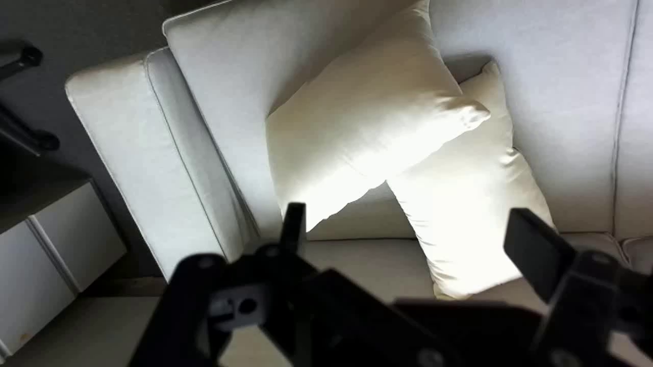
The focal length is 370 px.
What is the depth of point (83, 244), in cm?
179.2
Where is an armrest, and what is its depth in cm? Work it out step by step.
Position in the image: (148, 148)
Edges: (115, 184), (211, 139)
Size in the image = sqrt((211 - 115)^2 + (184 - 139)^2) = 106 px
Real size: about 27.6 cm
Distance = focal length * real size / size in the image = 370 * 27.6 / 106 = 96.3 cm
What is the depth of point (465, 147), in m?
0.657
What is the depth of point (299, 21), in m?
0.729
